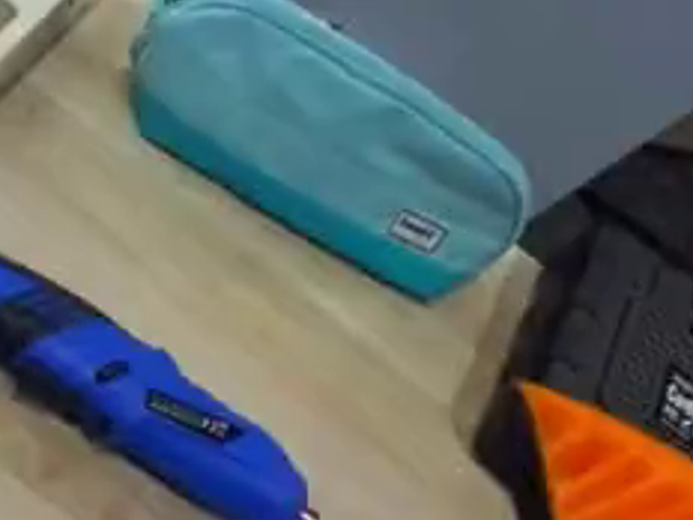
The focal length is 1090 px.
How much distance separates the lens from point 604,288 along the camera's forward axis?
65.5 cm

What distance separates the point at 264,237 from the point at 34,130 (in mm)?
141

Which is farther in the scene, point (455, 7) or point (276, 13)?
point (455, 7)

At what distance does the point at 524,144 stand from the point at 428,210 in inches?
46.81

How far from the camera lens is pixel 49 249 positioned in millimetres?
543

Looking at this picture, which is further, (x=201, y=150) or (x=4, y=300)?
(x=201, y=150)

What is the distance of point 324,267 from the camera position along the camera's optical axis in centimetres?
63.2

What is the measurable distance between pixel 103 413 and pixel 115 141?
0.555 ft

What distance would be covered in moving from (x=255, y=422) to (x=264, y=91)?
0.569ft

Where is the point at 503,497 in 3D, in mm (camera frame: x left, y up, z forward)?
(-88, -136, 632)

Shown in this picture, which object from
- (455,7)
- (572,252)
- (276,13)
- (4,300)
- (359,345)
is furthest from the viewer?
(455,7)

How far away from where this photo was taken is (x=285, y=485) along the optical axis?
516mm

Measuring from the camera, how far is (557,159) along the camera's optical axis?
69.90 inches

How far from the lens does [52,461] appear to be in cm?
50.0

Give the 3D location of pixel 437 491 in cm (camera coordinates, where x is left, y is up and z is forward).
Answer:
(-4.9, -12.9, 61.2)

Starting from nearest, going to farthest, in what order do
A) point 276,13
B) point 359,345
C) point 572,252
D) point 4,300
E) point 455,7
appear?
point 4,300 < point 276,13 < point 359,345 < point 572,252 < point 455,7

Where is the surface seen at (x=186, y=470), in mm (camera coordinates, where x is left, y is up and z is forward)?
(75, -99, 502)

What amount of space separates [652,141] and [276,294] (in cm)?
192.2

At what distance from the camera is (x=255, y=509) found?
1.677 feet

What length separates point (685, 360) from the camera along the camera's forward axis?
0.663 m

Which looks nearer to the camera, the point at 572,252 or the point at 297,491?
the point at 297,491

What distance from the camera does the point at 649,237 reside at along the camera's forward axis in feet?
7.531

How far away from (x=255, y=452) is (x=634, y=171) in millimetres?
1970
